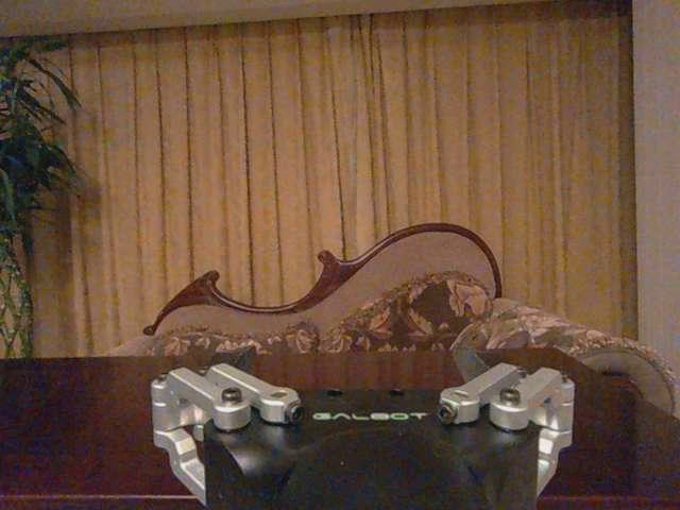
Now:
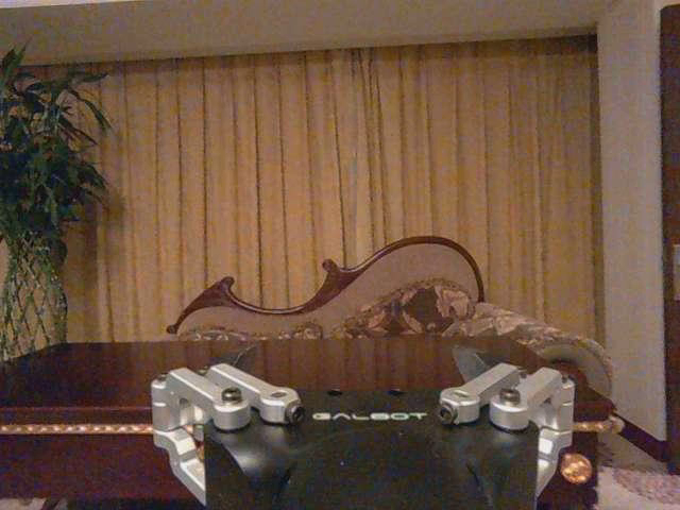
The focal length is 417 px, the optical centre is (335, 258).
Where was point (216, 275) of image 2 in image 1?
[202, 270]
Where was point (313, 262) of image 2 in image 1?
[309, 255]
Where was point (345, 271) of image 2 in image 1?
[344, 263]
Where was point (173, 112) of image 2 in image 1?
[153, 89]
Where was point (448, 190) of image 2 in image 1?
[459, 174]
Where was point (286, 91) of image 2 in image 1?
[277, 65]
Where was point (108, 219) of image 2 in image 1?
[83, 208]
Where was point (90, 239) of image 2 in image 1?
[64, 231]
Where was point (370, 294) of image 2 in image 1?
[372, 290]
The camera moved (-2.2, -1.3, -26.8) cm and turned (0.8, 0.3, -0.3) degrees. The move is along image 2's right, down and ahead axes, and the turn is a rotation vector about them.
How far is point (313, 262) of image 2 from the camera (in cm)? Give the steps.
Same point in image 1: (309, 255)
Lens distortion: small
Without the rotation = (309, 255) rotated by (-0.8, -0.3, 0.3) degrees = (307, 261)
Shift in x = 307 - 313 = -6 px, too small to triangulate
Estimated depth ~ 279.7 cm
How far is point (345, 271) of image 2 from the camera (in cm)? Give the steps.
Same point in image 1: (344, 263)
Lens distortion: small
Without the rotation = (344, 263) rotated by (-0.8, -0.3, 0.3) degrees = (342, 269)
Shift in x = 342 - 345 = -3 px, too small to triangulate
Estimated depth ~ 226.6 cm
